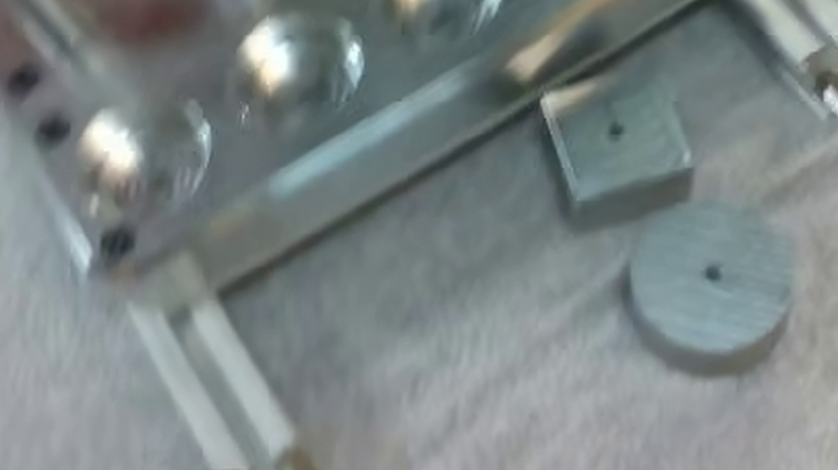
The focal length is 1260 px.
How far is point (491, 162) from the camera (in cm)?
42.7
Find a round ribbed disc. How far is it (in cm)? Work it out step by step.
Position in the image: (710, 268)
Edges: (711, 206), (711, 373)
Size in the image = 373 - 206 = 167 px
Actual size ≈ 5.0 cm
Depth = focal length × actual size / size in the image = 1260 × 5.0 / 167 = 37.7 cm
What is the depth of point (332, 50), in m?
0.387
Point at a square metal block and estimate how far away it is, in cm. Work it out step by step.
Position in the image: (619, 139)
Edges: (603, 79), (637, 216)
Size in the image = √((637 - 603)² + (216 - 79)²) = 141 px
Actual size ≈ 4.5 cm
Depth = focal length × actual size / size in the image = 1260 × 4.5 / 141 = 40.2 cm
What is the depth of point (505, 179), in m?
0.424
